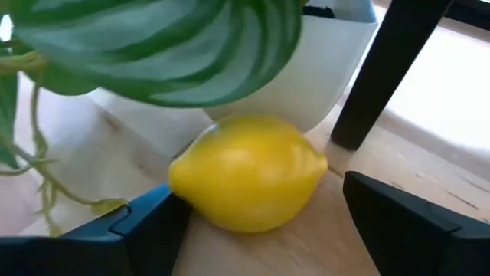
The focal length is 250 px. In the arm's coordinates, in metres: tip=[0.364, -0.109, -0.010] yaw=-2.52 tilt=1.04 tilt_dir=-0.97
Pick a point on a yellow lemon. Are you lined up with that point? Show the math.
Yellow lemon: pixel (246, 170)
Going straight down, the gripper lands at: (273, 179)
Offset right in the image ≈ -0.013 m
Offset up in the image ≈ -0.014 m (measured in the arm's xy plane; from this camera angle, the point appears above the landing spot)
Image right, in the arm's axes = (cos(yaw), sin(yaw)) = (cos(-2.52), sin(-2.52)) = (-0.813, -0.582)
Image up, in the arm's axes = (-sin(yaw), cos(yaw)) = (0.582, -0.813)
Move = offset right · image right + offset up · image up = -0.013 · (-0.813, -0.582) + (-0.014) · (0.582, -0.813) = (0.002, 0.019) m
Goal = tip + move = (0.364, -0.109) + (0.002, 0.019) = (0.366, -0.090) m
Length of the move = √(0.002² + 0.019²) = 0.019 m
Lined up (within 0.02 m)? 0.019 < 0.02, so yes
